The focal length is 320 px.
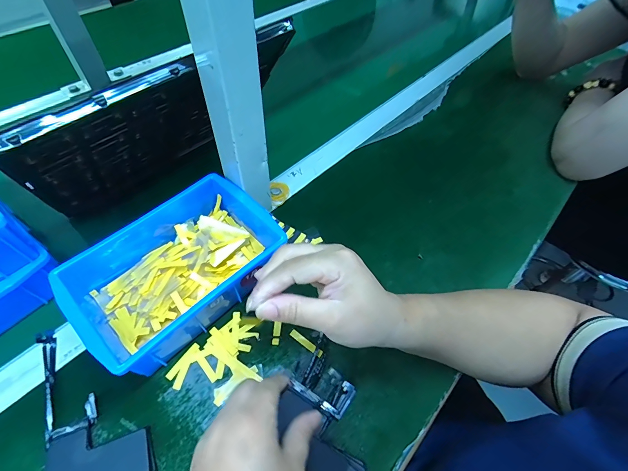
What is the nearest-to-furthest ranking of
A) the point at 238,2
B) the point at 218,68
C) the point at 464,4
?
the point at 238,2 → the point at 218,68 → the point at 464,4

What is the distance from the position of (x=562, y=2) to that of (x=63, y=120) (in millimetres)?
1184

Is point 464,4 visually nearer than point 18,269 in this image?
No

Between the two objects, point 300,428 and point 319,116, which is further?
point 319,116

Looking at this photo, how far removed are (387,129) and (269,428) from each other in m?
0.501

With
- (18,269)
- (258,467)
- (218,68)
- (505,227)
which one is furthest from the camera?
(505,227)

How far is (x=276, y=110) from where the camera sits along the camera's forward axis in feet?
6.626

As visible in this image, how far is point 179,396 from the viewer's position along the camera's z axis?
0.306 metres

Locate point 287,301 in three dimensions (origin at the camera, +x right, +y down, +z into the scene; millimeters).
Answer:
(-19, 46, 223)

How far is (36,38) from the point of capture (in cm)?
66.6

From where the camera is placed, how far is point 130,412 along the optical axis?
29.8 centimetres

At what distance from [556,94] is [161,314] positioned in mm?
786

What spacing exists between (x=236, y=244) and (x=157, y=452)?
0.208 meters

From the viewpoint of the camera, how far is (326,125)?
6.474ft

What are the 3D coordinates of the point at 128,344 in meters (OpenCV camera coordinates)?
(-0.184, 0.108, 0.314)

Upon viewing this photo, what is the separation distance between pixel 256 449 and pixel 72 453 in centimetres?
19.0

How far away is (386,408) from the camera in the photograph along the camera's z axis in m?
0.307

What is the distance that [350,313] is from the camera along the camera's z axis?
218 mm

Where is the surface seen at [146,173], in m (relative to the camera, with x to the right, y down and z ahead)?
(-0.253, -0.093, 0.478)

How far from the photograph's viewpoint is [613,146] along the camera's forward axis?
497mm

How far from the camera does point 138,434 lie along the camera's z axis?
276 mm

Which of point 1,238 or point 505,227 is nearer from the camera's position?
point 1,238

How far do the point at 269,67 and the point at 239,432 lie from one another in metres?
0.388
